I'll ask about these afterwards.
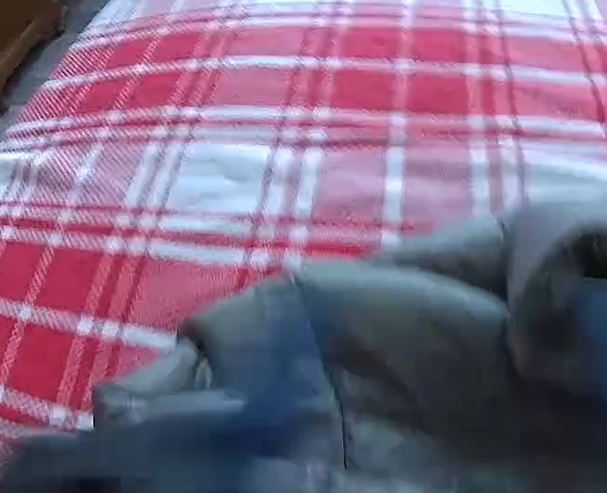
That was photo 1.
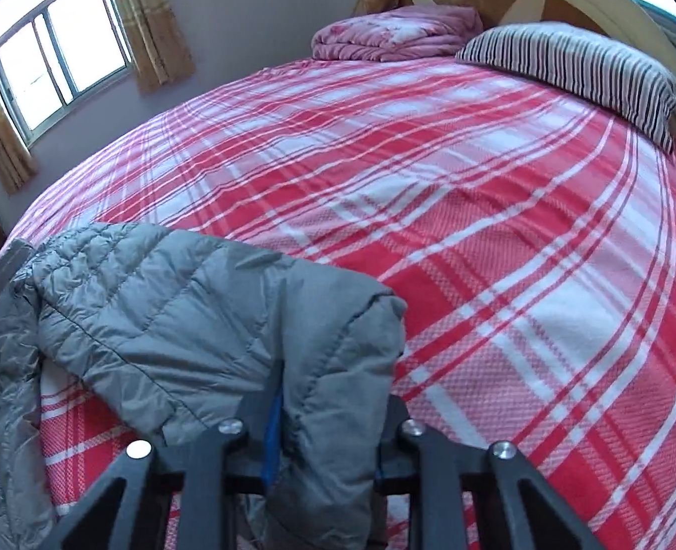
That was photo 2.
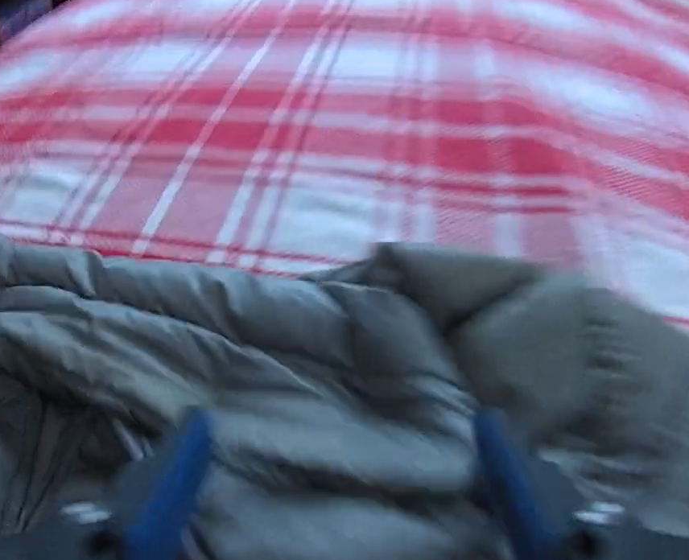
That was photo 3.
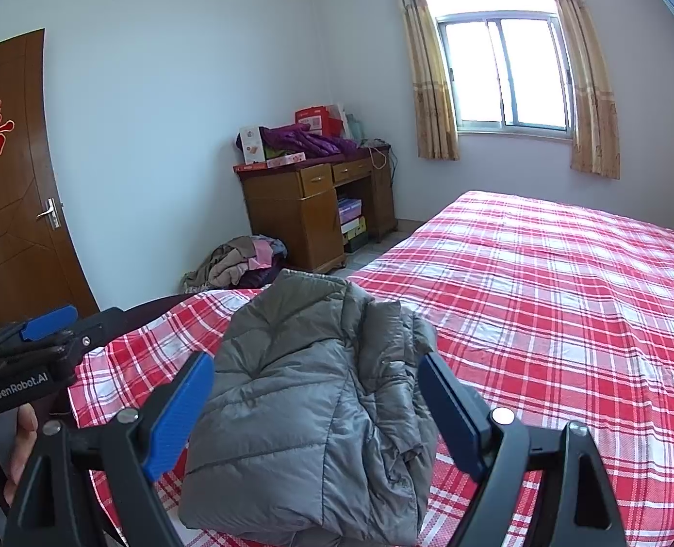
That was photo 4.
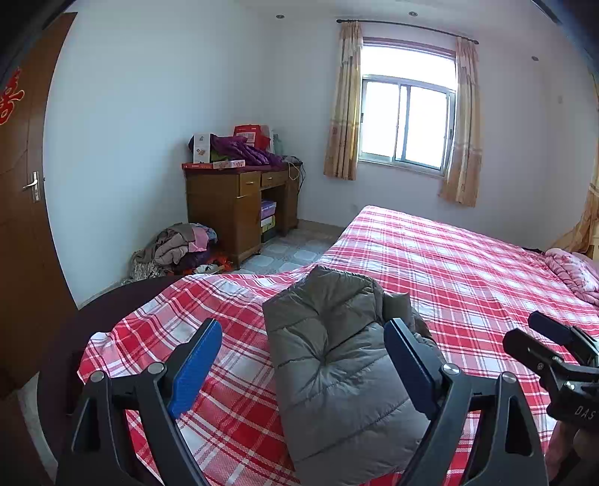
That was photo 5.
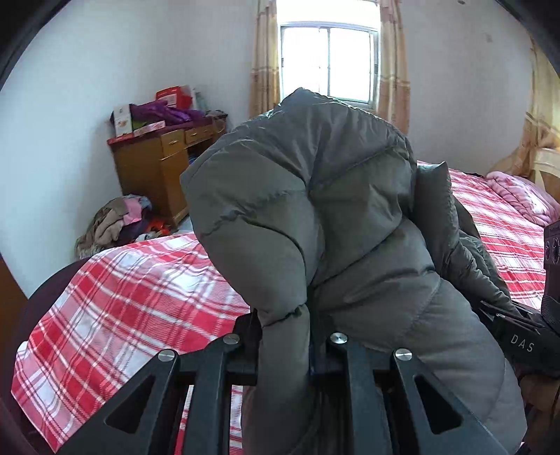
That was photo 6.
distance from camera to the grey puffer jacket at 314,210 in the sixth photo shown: 11.5 cm.
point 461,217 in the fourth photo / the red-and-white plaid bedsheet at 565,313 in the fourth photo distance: 62.9 cm.
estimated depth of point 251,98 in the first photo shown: 29.6 cm.
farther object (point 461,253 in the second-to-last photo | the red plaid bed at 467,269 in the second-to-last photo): Point 461,253 in the second-to-last photo.
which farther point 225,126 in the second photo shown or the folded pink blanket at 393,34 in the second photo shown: The folded pink blanket at 393,34 in the second photo shown.
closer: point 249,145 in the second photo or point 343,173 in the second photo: Point 343,173 in the second photo.
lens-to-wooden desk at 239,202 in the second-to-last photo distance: 163.1 cm.
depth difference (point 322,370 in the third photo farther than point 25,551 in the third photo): 9.2 cm.
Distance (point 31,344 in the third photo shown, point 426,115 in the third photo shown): 24.3 cm.
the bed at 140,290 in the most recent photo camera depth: 30.0 cm.
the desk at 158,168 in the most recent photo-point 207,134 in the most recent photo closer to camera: The desk at 158,168 in the most recent photo.
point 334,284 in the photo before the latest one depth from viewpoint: 34.6 cm.
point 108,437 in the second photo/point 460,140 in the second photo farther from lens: Point 460,140 in the second photo.
